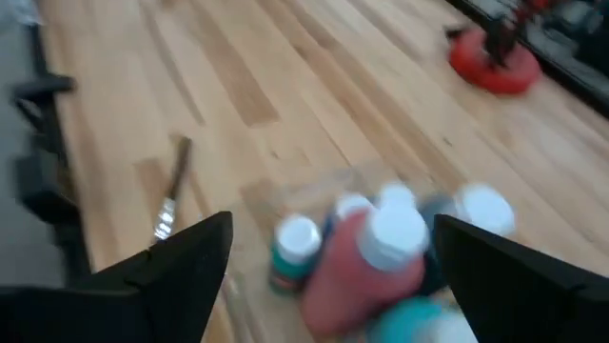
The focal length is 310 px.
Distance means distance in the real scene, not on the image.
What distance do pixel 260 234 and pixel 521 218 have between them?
30.4 cm

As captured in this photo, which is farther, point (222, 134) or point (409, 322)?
point (222, 134)

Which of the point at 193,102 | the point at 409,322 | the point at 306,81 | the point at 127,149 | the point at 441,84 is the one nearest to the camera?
the point at 409,322

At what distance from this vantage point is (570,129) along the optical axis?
1.532 feet

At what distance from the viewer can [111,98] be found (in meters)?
0.375

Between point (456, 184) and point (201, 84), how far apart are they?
351mm

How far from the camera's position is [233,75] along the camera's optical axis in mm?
429

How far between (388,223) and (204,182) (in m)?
0.237

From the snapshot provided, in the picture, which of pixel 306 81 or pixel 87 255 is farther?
pixel 306 81

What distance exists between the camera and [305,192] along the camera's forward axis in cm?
33.7

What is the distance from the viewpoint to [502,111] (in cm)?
46.8

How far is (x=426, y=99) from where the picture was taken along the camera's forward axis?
459 millimetres

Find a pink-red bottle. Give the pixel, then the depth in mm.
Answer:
(366, 262), 146 mm

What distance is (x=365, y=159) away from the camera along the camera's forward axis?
1.233ft

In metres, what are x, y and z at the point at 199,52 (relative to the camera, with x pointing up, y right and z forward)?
(0.176, -0.153, 0.447)

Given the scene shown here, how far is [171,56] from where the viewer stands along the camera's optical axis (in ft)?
1.427

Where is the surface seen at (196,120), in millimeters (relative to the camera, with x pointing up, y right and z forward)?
(64, -131, 374)
